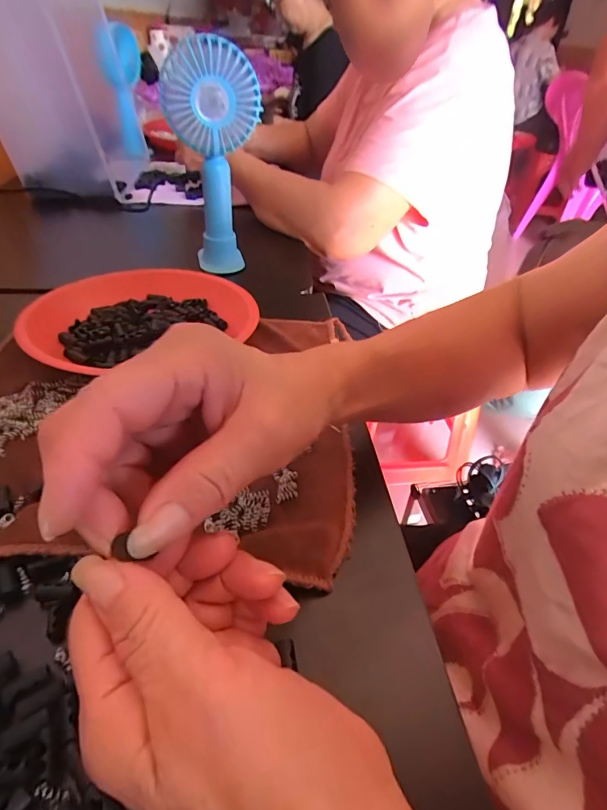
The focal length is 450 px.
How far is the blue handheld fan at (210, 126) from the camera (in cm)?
51.9
